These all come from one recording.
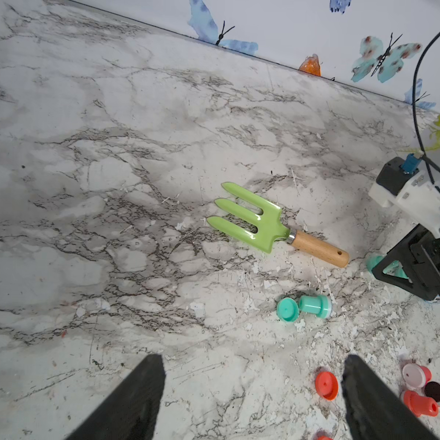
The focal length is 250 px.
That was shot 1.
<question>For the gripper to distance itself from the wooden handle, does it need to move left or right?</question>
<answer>left</answer>
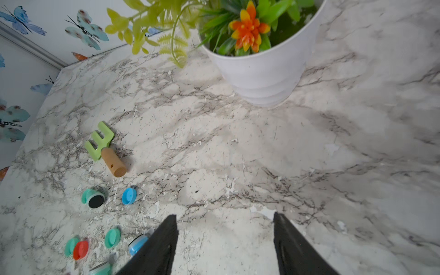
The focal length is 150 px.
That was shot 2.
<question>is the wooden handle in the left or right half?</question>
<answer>left</answer>
